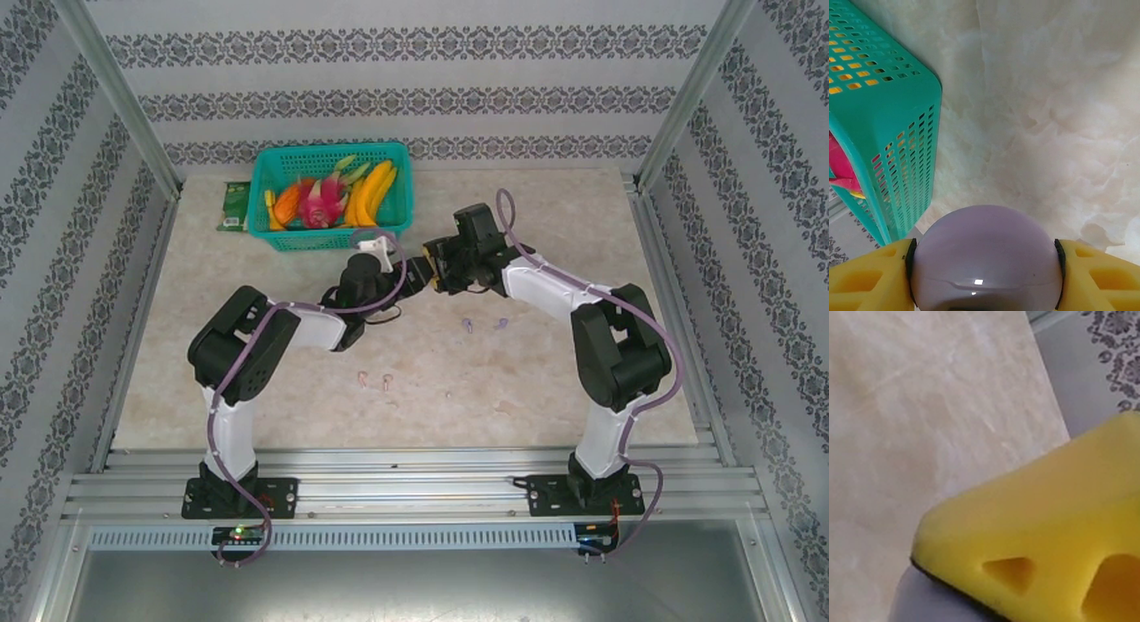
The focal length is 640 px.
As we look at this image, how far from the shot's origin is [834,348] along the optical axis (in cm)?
31.3

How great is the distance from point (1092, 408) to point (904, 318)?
0.35 meters

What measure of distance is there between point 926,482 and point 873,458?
4.4 cm

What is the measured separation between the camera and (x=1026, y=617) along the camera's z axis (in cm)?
7.6

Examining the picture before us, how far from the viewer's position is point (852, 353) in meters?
0.33

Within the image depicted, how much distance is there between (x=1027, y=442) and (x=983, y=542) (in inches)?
17.12

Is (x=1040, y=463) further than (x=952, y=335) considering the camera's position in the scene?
No

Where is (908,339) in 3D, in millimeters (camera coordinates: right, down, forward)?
(-47, -79, 391)

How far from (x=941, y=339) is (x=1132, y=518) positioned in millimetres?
381

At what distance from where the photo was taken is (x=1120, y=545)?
0.07 meters

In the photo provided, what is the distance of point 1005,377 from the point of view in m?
0.52

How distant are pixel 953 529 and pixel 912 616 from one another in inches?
0.48

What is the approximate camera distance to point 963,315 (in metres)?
0.49

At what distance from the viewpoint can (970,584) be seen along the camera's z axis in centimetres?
7.7

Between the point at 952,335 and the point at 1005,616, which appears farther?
the point at 952,335

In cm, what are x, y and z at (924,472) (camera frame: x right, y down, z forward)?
(-3.3, 0.4, 34.6)

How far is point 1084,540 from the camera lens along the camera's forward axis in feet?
0.23

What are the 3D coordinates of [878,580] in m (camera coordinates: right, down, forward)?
(-0.046, 0.050, 0.272)

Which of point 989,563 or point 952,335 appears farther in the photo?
point 952,335

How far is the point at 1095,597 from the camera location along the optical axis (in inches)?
3.01

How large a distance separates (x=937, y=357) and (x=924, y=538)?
0.35 m
